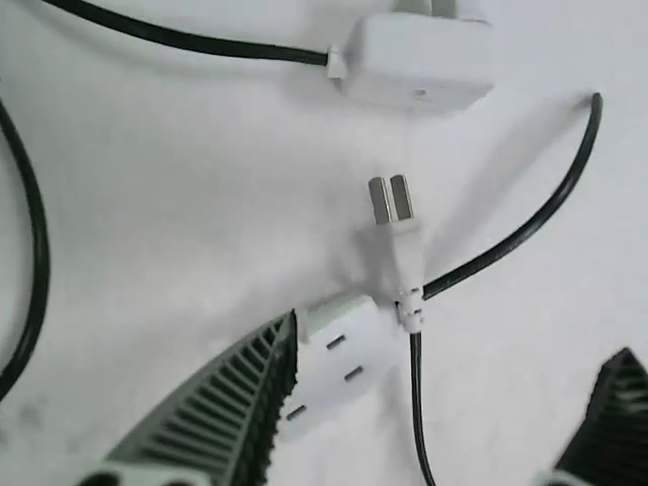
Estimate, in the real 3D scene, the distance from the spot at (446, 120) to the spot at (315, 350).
10.1 cm.

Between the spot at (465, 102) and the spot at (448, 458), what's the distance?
13.6 cm.

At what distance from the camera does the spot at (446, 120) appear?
18.0 cm.

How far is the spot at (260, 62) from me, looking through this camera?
16.5 cm.

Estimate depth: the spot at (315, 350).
15.7 cm.

